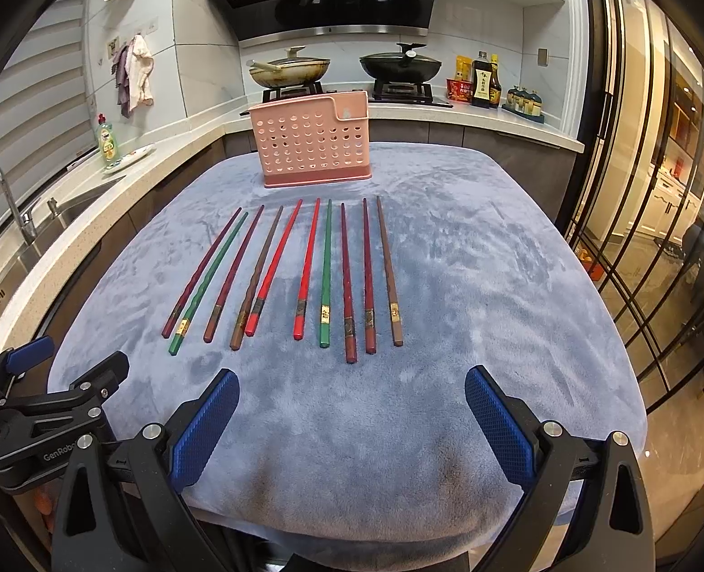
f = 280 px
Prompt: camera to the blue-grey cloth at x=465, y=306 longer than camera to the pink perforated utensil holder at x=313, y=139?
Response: no

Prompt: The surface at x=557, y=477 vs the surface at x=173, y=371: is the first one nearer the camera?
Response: yes

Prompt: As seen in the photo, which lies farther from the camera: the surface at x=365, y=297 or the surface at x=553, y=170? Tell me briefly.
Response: Looks like the surface at x=553, y=170.

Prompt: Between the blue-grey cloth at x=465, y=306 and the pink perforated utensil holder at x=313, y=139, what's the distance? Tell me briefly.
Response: Around 0.329 m, point to point.

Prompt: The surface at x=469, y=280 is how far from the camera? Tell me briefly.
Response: Around 0.255 m.

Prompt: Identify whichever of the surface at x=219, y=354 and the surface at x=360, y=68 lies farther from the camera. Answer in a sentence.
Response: It's the surface at x=360, y=68.

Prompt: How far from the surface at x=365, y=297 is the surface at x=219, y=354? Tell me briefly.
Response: Somewhere around 0.136 m.

